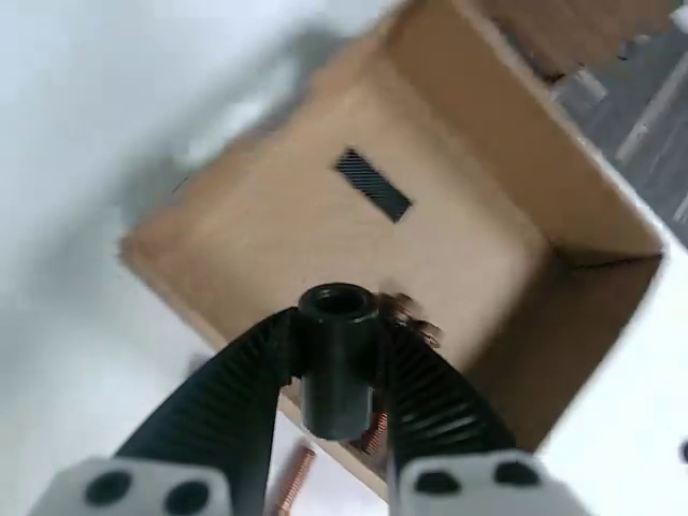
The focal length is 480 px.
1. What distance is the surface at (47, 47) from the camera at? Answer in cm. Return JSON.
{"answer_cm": 23.8}
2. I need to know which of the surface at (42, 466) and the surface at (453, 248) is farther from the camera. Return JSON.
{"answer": "surface at (453, 248)"}
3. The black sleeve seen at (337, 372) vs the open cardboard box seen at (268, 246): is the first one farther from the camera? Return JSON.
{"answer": false}
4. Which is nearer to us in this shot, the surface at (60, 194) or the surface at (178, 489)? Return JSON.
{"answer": "surface at (178, 489)"}
